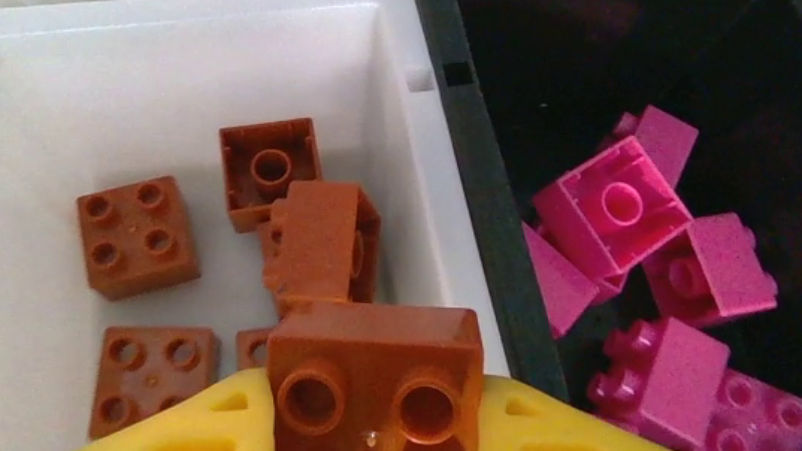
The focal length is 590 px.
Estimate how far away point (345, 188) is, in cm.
15.4
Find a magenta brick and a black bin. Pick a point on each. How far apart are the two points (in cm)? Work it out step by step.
Magenta brick: pixel (707, 278), depth ≈ 18.1 cm
Black bin: pixel (731, 42), depth ≈ 19.2 cm
Gap in the image plane ≈ 7.8 cm
Depth gap = 19.2 - 18.1 = 1.1 cm
Straight-line distance = √(gap in the image plane² + depth gap²) = √(7.8² + 1.1²) = 7.9 cm
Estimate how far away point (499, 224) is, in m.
0.134
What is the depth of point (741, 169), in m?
0.194
